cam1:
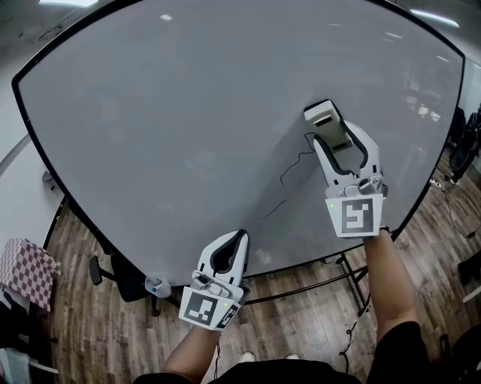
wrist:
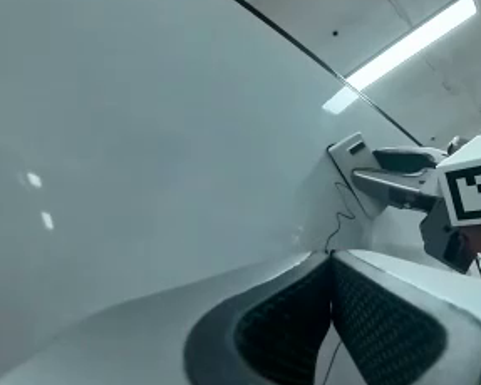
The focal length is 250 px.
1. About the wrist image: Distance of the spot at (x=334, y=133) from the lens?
14.3 inches
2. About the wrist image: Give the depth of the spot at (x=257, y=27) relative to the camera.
14.0 inches
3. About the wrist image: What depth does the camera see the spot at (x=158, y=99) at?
8.4 inches
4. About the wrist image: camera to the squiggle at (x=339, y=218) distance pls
11.3 inches
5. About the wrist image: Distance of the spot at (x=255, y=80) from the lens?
11.8 inches
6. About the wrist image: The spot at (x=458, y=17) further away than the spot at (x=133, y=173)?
yep
